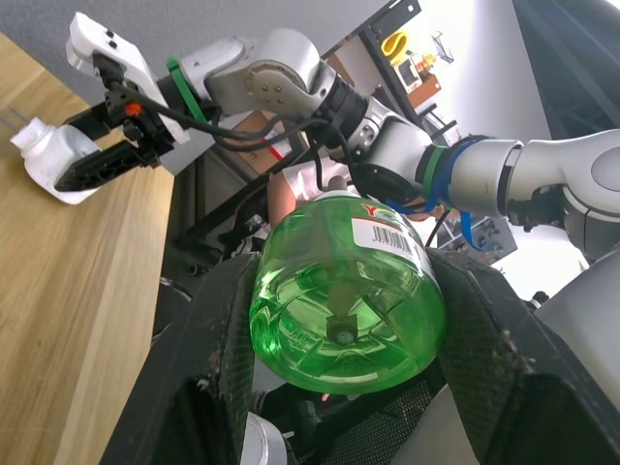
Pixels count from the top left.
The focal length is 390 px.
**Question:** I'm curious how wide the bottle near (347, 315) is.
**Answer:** I'd put it at 1.6 inches.

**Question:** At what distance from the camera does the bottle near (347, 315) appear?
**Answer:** It's 3.2 inches away.

